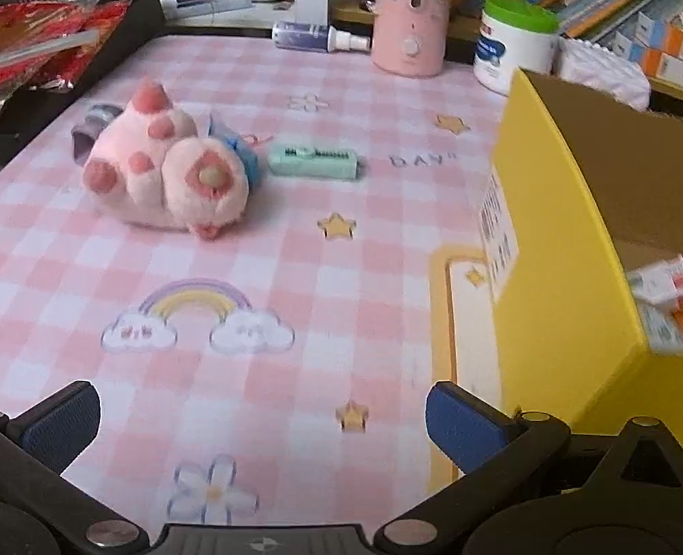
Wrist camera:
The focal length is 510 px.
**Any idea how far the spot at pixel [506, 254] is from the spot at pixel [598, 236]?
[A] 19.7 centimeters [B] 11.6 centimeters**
[B]

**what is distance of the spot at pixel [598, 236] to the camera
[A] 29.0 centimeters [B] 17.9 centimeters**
[B]

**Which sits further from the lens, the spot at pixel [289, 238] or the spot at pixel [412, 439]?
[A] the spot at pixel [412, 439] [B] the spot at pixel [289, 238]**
[B]

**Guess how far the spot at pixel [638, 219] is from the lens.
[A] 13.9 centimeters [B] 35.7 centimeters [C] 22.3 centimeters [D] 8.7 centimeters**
[B]

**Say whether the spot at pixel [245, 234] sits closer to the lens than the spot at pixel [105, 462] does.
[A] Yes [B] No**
[B]

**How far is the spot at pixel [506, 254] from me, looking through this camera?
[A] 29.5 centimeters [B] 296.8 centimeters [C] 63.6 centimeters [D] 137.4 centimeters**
[A]

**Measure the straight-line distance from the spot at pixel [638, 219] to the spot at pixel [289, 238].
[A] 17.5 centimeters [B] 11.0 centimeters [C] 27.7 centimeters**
[C]

